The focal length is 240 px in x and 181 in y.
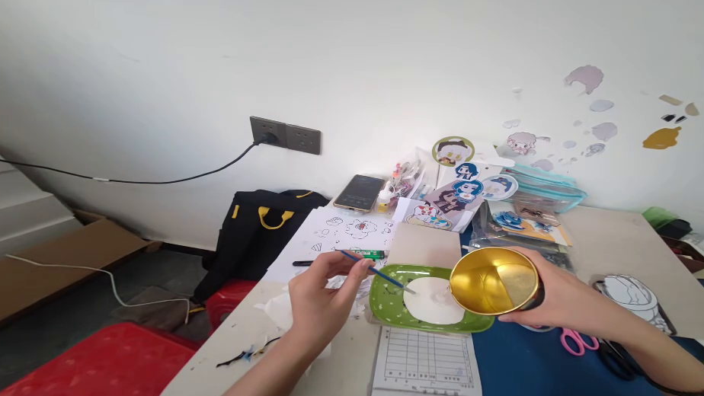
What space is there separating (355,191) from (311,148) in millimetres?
232

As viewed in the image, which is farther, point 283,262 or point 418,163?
point 418,163

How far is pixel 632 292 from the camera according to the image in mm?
314

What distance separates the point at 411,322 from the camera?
0.964ft

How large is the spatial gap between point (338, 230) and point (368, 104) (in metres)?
0.515

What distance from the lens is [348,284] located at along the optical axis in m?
0.248

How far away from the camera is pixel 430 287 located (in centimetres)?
33.6

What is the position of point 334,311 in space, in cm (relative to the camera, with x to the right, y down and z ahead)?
(-1.5, 14.7, 24.1)

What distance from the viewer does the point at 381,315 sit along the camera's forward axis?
297mm

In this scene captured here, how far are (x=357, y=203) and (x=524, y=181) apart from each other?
0.359 m

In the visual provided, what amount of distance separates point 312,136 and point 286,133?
66mm

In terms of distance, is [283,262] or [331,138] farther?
[331,138]

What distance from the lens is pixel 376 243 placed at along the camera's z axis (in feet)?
1.521

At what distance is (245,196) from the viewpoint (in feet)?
2.696

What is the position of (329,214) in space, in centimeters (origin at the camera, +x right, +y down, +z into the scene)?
(-4.1, 4.9, 54.0)

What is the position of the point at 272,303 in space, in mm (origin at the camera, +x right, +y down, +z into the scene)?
(-101, 188, 355)

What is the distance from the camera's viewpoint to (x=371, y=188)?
571 mm

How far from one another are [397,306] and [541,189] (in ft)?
1.421

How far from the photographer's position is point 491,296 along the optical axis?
0.301m

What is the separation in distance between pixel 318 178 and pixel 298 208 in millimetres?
136
